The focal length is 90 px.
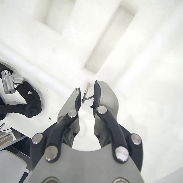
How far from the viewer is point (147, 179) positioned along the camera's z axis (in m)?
0.273

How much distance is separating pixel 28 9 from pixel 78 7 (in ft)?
0.243

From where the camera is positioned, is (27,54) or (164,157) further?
(164,157)

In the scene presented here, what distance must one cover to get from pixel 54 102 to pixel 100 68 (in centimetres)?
14.5

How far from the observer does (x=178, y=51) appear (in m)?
0.137

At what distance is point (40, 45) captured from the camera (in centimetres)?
13.6

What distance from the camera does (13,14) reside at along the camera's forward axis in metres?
0.124

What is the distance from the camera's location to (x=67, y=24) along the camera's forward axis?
0.397ft

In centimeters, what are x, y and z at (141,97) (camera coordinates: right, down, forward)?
(9.5, 1.2, 17.9)

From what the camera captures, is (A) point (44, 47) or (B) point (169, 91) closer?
(A) point (44, 47)

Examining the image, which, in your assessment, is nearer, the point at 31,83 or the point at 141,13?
the point at 141,13

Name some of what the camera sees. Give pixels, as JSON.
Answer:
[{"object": "key", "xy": [86, 92]}]

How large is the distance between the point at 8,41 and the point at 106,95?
0.179 m

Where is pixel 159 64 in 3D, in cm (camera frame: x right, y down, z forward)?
(11.2, -4.4, 15.1)

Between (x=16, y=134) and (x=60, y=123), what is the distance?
90.8cm

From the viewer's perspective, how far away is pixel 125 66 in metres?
0.137

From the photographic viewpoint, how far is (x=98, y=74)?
0.145m

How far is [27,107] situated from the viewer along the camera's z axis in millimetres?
216
